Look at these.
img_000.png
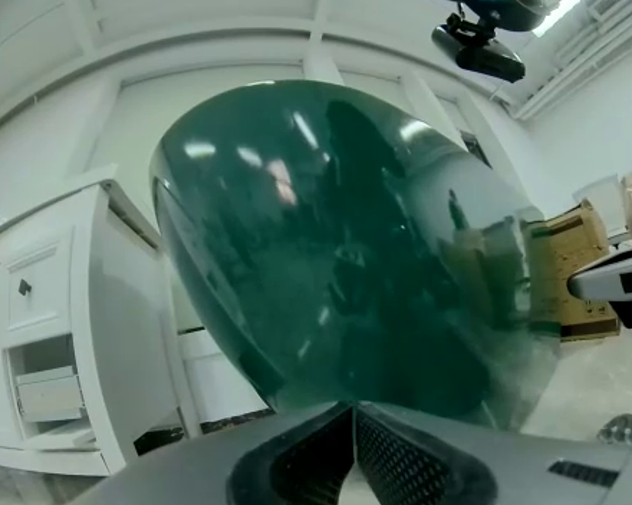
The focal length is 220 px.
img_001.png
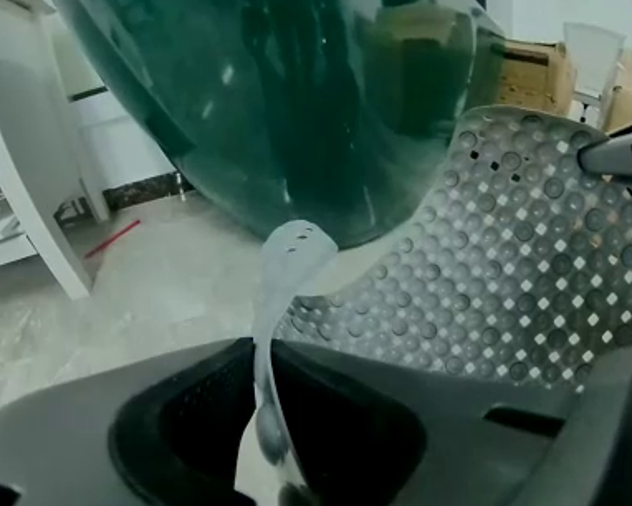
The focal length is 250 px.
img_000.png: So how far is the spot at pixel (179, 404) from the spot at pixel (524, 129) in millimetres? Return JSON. {"value_mm": 4612}
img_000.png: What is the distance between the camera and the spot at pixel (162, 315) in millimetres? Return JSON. {"value_mm": 700}
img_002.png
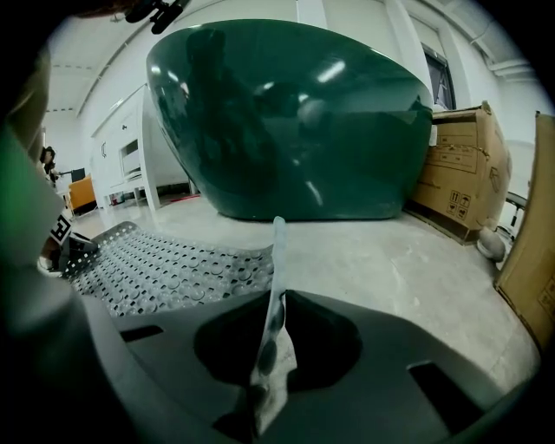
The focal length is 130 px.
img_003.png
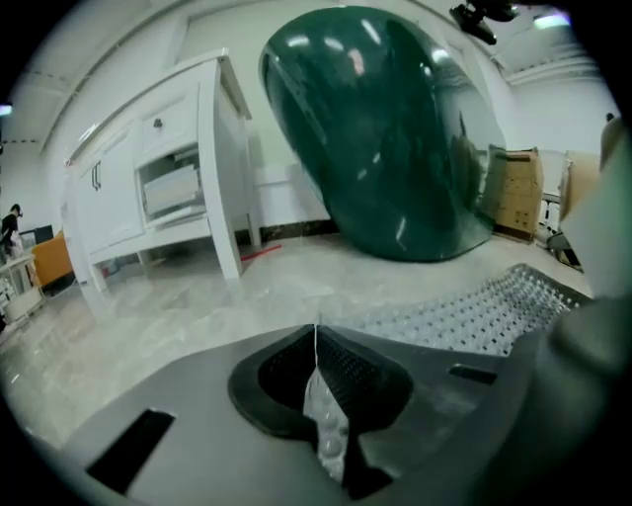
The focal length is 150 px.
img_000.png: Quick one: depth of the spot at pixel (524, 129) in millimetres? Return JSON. {"value_mm": 2264}
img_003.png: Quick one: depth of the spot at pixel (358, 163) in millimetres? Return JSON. {"value_mm": 327}
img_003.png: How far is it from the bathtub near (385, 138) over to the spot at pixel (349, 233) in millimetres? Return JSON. {"value_mm": 313}
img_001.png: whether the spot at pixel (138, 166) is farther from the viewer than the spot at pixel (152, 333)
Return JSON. {"value": true}
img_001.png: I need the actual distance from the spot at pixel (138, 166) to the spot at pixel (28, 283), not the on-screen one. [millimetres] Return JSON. {"value_mm": 543}
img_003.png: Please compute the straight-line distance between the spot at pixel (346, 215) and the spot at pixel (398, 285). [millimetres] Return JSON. {"value_mm": 261}
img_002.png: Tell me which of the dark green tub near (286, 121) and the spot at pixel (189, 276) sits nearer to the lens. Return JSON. {"value": "spot at pixel (189, 276)"}
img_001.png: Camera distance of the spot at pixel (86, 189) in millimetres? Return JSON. {"value_mm": 612}
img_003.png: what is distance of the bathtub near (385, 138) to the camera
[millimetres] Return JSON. {"value_mm": 258}
